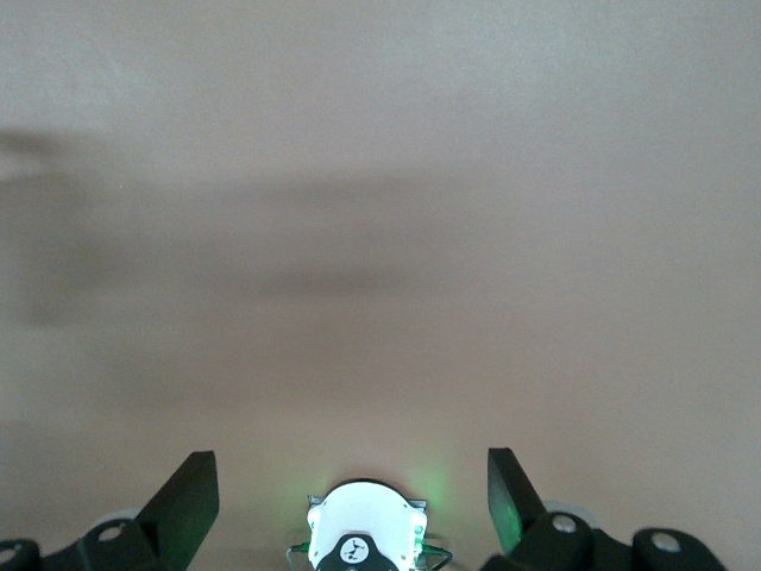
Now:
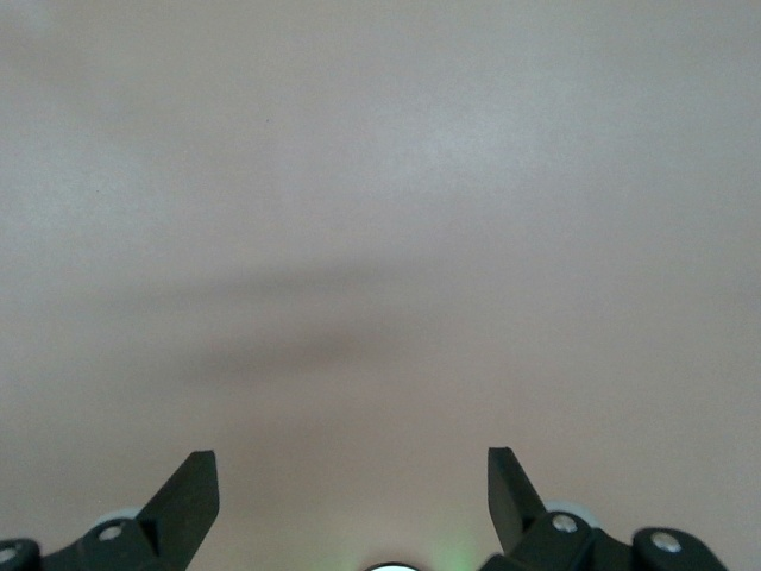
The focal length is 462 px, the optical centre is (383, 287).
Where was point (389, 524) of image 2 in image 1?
[366, 443]
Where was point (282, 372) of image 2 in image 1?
[257, 282]
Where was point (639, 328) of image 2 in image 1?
[661, 263]
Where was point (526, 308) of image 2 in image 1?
[532, 231]
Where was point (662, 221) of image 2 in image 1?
[713, 136]
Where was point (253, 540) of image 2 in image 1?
[230, 446]
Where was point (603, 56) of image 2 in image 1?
out of view
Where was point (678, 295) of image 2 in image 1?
[715, 228]
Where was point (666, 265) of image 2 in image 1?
[707, 191]
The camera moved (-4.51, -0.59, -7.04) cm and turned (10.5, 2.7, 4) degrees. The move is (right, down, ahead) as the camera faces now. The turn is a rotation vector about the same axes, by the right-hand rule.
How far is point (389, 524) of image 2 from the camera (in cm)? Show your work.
In image 1: (366, 443)
Lens distortion: small
Without the rotation = (366, 443) rotated by (-10.5, -2.7, -4) degrees = (357, 547)
Disparity in x = 357 - 389 = -32 px
Pixels from centre = 357 - 383 = -26 px
Depth = (focal length * move right - pixels from centre * move ahead) / disparity = (462 * (-4.51) - (-26) * (-7.04)) / (-32) = (-2083.62 - 183.04) / (-32) = -2266.66 / (-32) = 70.8 cm
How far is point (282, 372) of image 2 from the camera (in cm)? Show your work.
In image 1: (257, 282)
Lens distortion: small
Without the rotation = (257, 282) rotated by (-10.5, -2.7, -4) degrees = (234, 378)
Disparity in x = 234 - 282 = -48 px
Pixels from centre = 234 - 383 = -149 px
Depth = (focal length * move right - pixels from centre * move ahead) / disparity = (462 * (-4.51) - (-149) * (-7.04)) / (-48) = (-2083.62 - 1048.96) / (-48) = -3132.58 / (-48) = 65.3 cm
